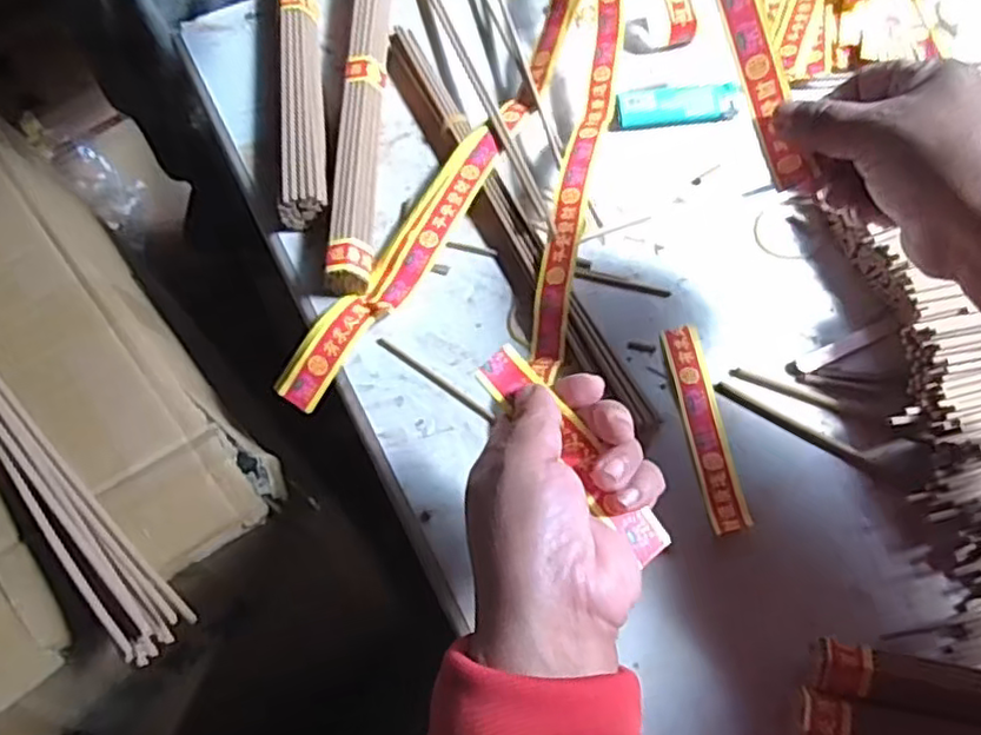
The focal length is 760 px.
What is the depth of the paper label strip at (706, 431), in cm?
40.8
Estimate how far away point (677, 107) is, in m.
0.476
